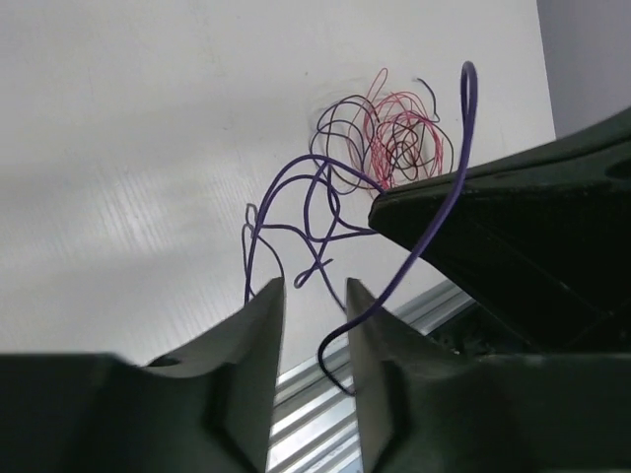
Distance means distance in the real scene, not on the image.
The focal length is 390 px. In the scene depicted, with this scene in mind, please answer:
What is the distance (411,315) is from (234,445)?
399 millimetres

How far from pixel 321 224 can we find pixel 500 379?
13.44 inches

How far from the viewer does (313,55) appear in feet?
1.182

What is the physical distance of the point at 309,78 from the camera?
35.9 centimetres

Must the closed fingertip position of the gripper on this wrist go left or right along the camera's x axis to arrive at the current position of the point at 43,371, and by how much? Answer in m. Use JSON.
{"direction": "left", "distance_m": 0.021}

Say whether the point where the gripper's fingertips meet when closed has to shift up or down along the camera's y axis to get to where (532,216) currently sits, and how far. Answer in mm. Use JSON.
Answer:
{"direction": "up", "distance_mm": 26}

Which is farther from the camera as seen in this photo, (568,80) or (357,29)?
(568,80)

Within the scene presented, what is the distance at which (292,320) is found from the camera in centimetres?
36.1

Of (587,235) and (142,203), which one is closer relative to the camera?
(587,235)

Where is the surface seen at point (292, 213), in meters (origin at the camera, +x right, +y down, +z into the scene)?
(-0.013, -0.030, 0.355)

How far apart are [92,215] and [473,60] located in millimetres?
468

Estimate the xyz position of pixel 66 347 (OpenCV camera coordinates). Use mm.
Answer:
(-168, 71, 273)

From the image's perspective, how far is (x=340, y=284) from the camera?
1.265 feet

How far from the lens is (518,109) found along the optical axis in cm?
52.6

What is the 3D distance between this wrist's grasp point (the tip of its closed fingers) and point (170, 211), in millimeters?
191

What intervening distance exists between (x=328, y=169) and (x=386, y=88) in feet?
0.421

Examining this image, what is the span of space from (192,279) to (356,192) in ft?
0.594

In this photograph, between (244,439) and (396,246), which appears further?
(396,246)

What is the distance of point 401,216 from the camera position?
0.439 feet

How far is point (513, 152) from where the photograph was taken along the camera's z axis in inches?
20.35

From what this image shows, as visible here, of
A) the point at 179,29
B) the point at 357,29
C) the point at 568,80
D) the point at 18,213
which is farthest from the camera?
the point at 568,80

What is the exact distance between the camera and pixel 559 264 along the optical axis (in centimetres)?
11.0

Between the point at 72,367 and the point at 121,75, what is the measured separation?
30.7 cm

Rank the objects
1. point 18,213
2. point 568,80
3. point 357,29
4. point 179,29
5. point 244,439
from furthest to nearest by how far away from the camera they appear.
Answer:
point 568,80, point 357,29, point 179,29, point 18,213, point 244,439

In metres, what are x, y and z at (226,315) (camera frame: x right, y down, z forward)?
(-0.068, 0.059, 0.329)

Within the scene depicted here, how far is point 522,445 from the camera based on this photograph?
2.8 centimetres

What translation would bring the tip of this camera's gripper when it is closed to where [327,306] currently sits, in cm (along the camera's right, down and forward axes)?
(2.3, 4.3, 23.0)
